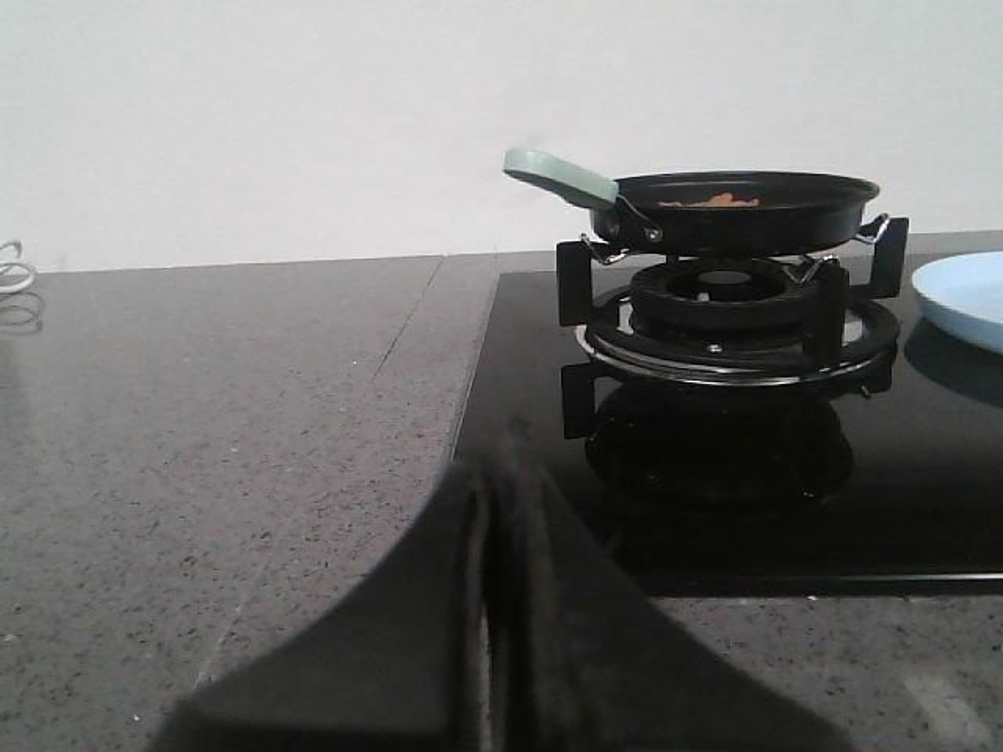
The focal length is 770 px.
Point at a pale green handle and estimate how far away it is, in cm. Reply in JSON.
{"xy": [544, 171], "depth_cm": 34.7}
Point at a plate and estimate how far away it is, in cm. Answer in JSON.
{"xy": [959, 289], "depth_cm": 49.1}
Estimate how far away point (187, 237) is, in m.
0.763
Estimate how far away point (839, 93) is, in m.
0.680
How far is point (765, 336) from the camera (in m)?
0.419
